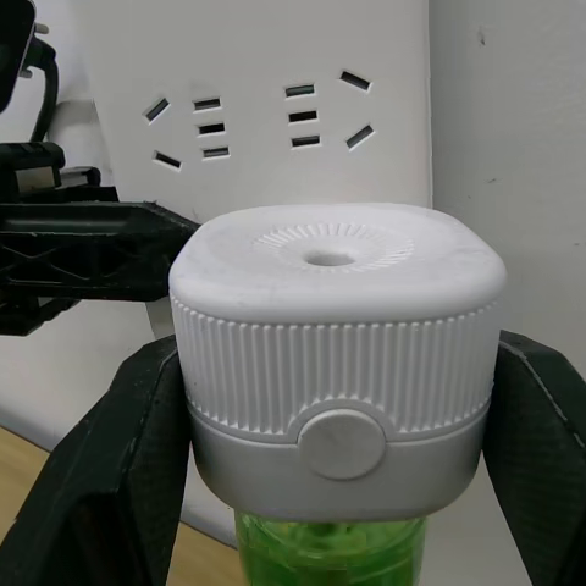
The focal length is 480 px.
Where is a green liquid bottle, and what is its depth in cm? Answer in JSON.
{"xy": [283, 554], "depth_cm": 9.0}
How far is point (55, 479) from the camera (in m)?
0.06
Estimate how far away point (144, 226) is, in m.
0.12
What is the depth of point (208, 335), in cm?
7.1
